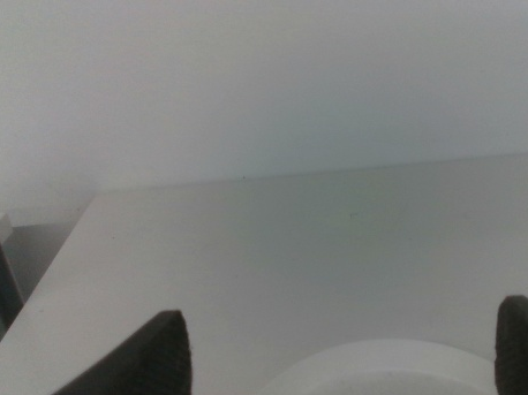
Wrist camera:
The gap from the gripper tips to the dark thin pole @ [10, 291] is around 41 cm.
